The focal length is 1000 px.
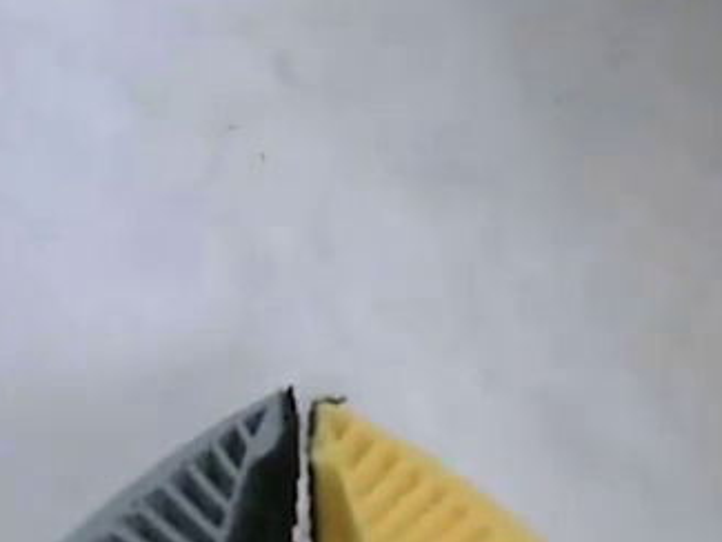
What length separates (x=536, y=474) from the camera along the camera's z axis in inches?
5.66

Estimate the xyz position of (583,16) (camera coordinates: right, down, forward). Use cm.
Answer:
(3.4, -3.9, 15.2)

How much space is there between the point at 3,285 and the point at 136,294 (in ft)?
0.073

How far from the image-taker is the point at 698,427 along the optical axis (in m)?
0.140

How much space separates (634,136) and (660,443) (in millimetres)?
45

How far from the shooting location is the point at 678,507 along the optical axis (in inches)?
5.49

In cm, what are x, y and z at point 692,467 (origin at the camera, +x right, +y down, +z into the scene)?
(4.6, 2.7, 14.0)

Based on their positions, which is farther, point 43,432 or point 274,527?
point 43,432

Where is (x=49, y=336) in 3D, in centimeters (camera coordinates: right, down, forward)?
(-4.9, 1.0, 15.9)

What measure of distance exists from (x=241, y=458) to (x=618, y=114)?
2.98 inches

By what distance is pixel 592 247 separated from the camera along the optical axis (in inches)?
5.78

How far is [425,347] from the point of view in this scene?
149 millimetres

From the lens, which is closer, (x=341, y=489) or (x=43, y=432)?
(x=341, y=489)

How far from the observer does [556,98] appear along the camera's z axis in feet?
0.495

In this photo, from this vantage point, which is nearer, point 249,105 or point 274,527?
point 274,527

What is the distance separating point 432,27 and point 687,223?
0.160ft

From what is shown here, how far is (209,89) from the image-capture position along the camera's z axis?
160 millimetres

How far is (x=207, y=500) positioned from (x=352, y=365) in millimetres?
45

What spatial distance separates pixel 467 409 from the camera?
147mm

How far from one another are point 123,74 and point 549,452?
9.0cm

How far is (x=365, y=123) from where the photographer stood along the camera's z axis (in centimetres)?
15.5
